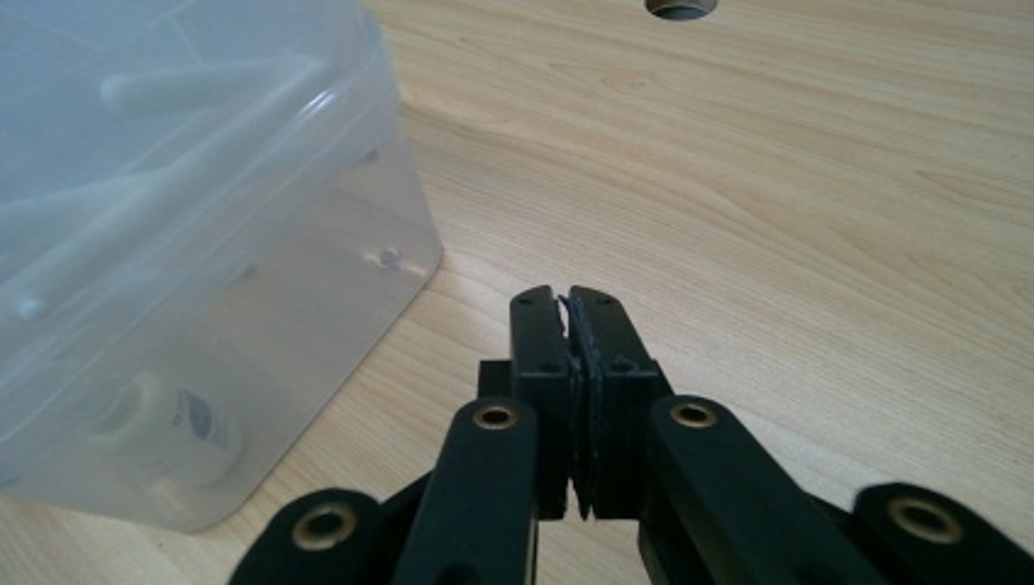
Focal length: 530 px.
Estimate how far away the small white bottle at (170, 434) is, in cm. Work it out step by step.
Real span ≈ 3.1 cm
Endpoints: (143, 477), (196, 395)
Apparent span = √((196 − 143)² + (477 − 395)²) = 98 px
Depth = focal length × real span ÷ apparent span = 530 × 3.1 ÷ 98 = 16.8 cm
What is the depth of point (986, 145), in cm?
26.7
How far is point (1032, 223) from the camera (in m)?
0.239
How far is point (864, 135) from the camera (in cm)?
28.1
